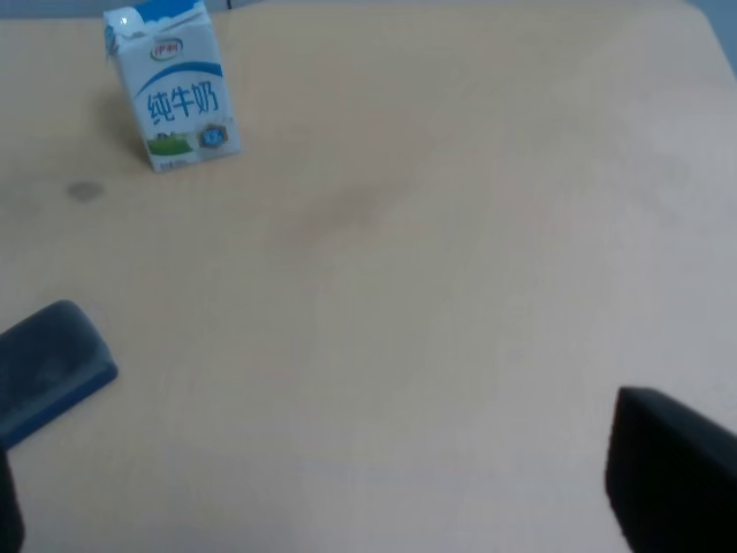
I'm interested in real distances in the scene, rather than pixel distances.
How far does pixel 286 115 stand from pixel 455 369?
252 mm

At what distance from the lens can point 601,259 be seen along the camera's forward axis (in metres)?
0.468

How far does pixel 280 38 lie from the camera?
0.605m

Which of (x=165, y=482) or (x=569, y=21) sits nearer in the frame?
(x=165, y=482)

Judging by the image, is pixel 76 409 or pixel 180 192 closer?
pixel 76 409

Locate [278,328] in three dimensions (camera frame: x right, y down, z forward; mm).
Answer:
(-60, 23, 436)

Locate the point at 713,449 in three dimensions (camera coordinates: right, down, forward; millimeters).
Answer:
(45, 21, 94)

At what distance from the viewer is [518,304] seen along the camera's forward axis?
44.6 cm

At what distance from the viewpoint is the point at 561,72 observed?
0.580 m

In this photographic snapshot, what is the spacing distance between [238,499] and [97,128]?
31.8 centimetres

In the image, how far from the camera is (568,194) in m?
0.502

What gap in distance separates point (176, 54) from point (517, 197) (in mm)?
247

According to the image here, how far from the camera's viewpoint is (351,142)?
20.95 inches

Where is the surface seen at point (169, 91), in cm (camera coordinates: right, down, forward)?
(-13.6, -13.2, 47.2)

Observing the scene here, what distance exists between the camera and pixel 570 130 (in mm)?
540

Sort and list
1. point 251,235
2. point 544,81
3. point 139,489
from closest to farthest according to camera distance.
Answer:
point 139,489 < point 251,235 < point 544,81

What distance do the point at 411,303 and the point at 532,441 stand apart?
0.113 m

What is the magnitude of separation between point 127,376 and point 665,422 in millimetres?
367

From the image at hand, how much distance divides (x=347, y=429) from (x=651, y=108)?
0.355 metres

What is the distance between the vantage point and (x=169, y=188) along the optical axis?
1.655ft

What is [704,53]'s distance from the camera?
594 mm

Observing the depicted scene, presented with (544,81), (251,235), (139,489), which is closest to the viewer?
(139,489)

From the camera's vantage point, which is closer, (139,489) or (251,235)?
(139,489)
